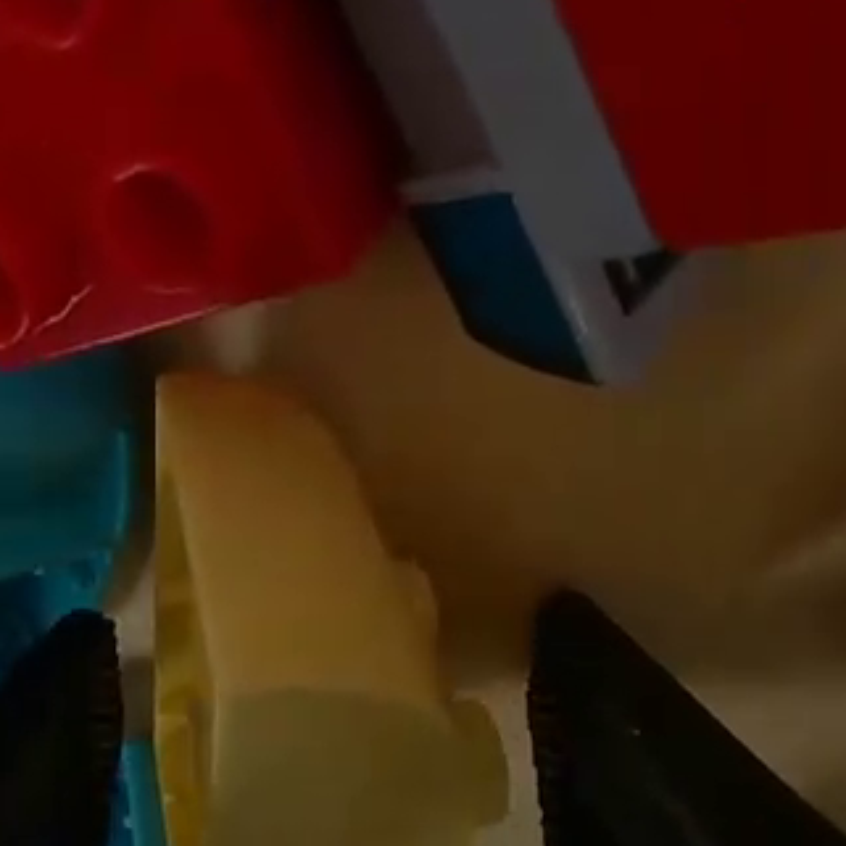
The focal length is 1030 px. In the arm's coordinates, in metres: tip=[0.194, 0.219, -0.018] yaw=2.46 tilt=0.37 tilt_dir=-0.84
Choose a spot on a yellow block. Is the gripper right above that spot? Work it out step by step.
Yellow block: at (317, 702)
Spot straight below the gripper: (330, 660)
Error right in the picture ≈ 0.007 m
Error up in the picture ≈ 0.016 m (as if seen from straight overhead; perspective puts the point's pixel below the landing spot)
Picture right, in the arm's axes = (cos(yaw), sin(yaw)) = (cos(2.46), sin(2.46)) = (-0.777, 0.630)
Picture up, in the arm's axes = (-sin(yaw), cos(yaw)) = (-0.630, -0.777)
Move = error right × picture right + error up × picture up = 0.007 × (-0.777, 0.630) + 0.016 × (-0.630, -0.777) = (-0.016, -0.008) m
Target = tip + move = (0.194, 0.219) + (-0.016, -0.008) = (0.178, 0.211) m
Length of the move = √((-0.016)² + (-0.008)²) = 0.018 m
Lined up (within 0.02 m)? 0.018 < 0.02, so yes
